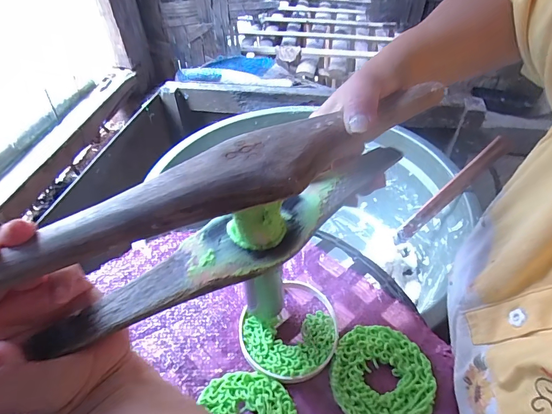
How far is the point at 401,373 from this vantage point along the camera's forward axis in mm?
288

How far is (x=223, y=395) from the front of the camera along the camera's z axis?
11.02 inches

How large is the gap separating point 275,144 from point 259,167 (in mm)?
23

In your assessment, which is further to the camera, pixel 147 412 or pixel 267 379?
pixel 267 379

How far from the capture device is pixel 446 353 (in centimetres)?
29.6

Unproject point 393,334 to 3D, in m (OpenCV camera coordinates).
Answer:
(0.101, 0.109, 0.308)

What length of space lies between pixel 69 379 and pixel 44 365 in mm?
14

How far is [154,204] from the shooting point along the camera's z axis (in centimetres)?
19.0

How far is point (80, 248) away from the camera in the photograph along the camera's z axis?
0.179m

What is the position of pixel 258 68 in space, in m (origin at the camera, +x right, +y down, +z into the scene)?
(-0.039, -0.311, 0.806)

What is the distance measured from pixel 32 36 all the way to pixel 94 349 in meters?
0.874

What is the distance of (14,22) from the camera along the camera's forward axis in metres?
0.770

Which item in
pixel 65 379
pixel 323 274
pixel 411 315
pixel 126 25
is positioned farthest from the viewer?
pixel 126 25

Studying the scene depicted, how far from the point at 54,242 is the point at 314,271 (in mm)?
241

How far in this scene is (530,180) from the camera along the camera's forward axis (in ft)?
0.839

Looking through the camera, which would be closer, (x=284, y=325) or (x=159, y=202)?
(x=159, y=202)

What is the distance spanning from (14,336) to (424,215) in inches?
17.38

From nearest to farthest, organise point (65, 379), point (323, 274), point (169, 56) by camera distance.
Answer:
point (65, 379) → point (323, 274) → point (169, 56)

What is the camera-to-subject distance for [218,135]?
1.850 ft

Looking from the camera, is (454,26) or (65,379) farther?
(454,26)

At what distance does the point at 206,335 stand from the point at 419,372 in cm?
18.0

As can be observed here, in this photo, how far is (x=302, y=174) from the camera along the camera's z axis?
0.212 meters

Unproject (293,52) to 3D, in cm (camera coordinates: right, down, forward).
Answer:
(4.0, -35.1, 81.6)
